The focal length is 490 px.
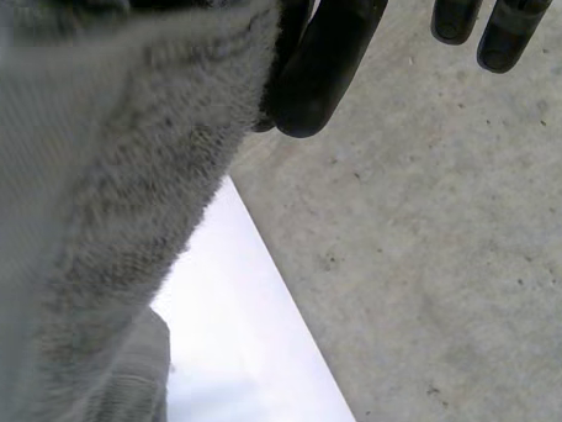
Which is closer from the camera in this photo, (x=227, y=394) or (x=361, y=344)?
(x=227, y=394)

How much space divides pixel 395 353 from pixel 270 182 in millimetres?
294

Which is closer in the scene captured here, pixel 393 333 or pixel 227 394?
pixel 227 394

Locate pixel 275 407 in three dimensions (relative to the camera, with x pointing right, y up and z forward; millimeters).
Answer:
(-5, -204, 517)

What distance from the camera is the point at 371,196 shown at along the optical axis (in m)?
0.64

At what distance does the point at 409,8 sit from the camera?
644mm

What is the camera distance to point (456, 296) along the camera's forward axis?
579 mm

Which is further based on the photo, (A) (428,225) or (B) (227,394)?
(A) (428,225)

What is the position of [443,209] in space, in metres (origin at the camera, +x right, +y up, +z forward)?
(0.202, 0.002, 0.597)

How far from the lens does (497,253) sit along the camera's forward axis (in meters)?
0.56

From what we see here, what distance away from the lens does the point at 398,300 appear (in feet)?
2.01

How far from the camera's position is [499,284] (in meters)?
0.56

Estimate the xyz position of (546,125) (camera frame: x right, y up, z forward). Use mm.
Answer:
(312, 100, 548)

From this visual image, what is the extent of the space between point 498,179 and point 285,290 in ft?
1.03

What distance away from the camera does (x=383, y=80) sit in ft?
2.14

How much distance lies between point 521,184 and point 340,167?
23.3cm

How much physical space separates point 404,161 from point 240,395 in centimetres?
34.6

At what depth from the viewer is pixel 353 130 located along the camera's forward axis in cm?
66.8

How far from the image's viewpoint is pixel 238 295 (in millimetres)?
584

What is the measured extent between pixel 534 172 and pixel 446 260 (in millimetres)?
146

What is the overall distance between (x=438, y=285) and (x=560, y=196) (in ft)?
0.57
